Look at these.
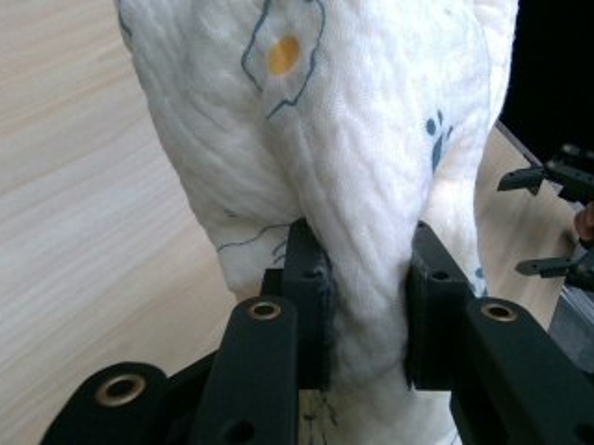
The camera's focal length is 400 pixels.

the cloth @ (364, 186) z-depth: 79mm.
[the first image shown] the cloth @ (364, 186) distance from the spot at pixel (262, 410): 46mm.
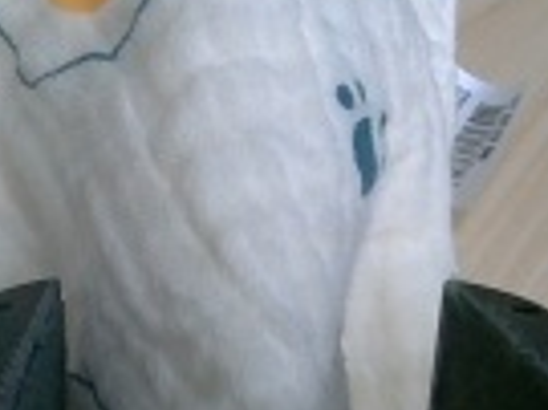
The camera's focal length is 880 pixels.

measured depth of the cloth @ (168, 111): 84mm.
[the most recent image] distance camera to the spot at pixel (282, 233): 78mm.
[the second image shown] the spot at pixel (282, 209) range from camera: 79mm.
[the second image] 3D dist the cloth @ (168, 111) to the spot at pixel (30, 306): 23mm.
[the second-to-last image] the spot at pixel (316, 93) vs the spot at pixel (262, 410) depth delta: 28mm.
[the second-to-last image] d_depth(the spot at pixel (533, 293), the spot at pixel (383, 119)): 303mm.
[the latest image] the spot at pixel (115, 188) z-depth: 83mm.
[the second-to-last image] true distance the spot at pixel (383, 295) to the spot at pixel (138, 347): 195mm.
